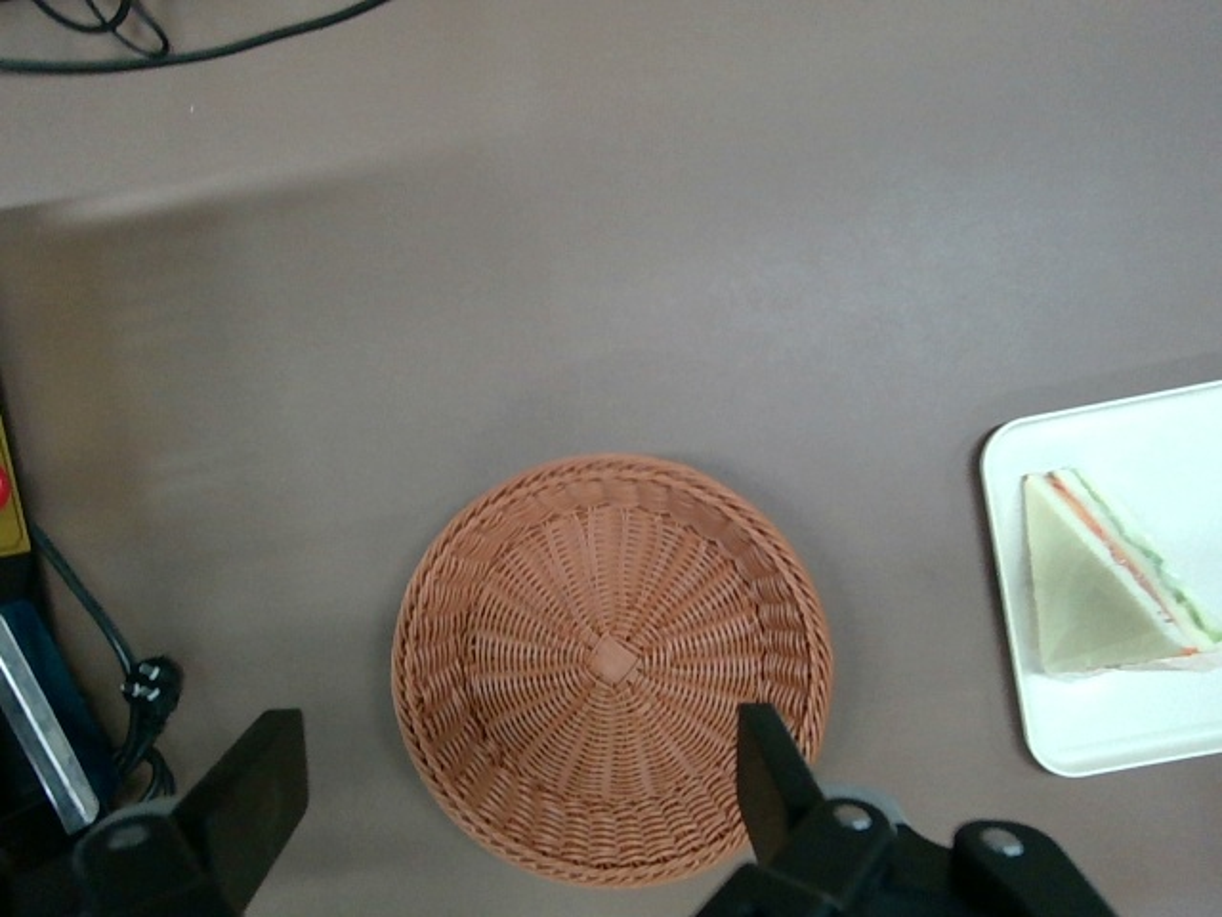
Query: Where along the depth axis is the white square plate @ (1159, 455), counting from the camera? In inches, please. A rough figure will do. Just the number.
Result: 21
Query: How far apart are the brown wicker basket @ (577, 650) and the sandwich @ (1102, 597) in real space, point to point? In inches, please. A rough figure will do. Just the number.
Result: 14
